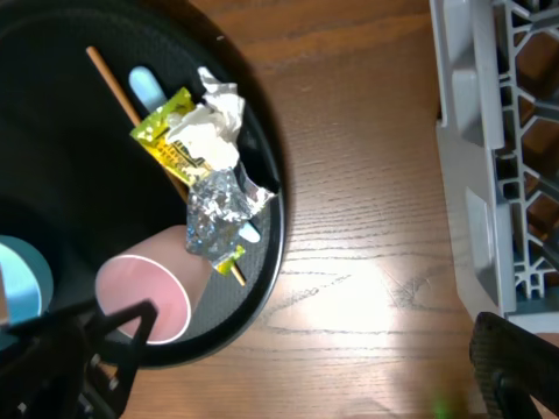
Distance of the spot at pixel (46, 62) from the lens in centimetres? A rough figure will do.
32 cm
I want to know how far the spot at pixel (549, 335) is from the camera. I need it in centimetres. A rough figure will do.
32 cm
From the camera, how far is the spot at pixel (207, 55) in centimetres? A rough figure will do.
28 cm
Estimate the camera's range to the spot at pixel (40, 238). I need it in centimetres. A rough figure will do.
39 cm
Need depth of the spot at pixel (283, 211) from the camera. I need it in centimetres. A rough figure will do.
31 cm
